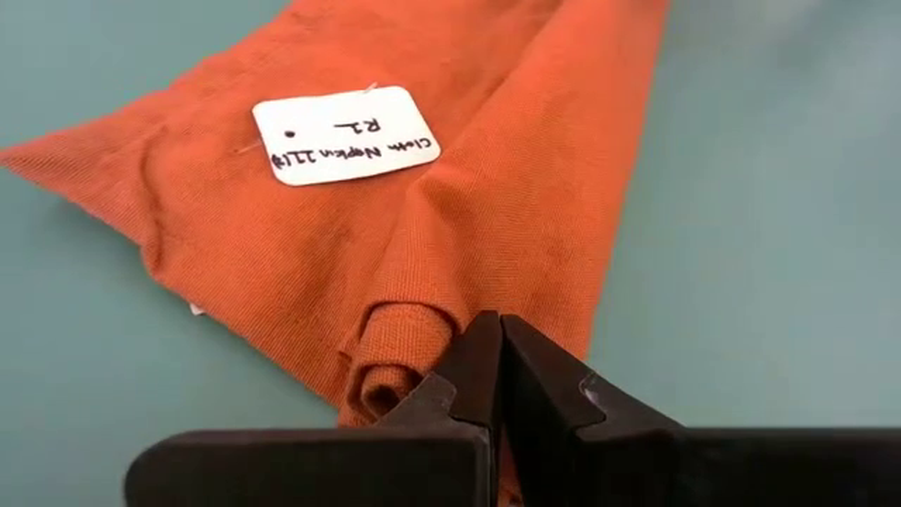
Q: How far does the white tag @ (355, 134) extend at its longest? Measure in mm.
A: ~52mm
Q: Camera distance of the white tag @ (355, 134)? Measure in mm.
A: ~148mm
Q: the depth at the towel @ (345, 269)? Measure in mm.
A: ~127mm
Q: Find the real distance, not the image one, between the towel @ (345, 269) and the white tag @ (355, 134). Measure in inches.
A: ~1.9in
